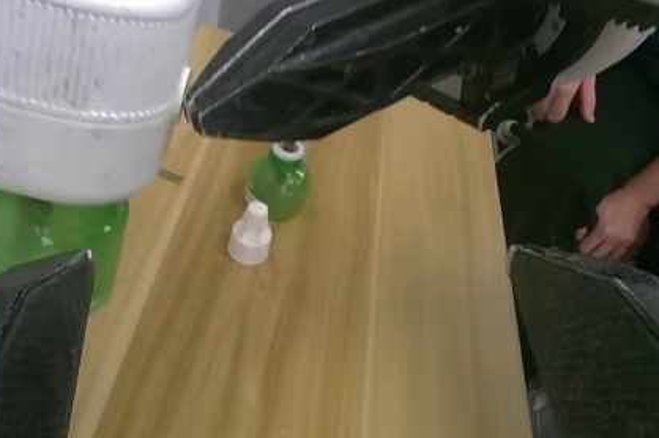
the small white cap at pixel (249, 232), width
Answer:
Somewhere near 2.7 cm.
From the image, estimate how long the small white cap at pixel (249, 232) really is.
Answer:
4.2 cm, roughly.
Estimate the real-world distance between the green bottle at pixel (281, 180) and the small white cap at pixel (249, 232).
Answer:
The distance is about 4.6 cm.
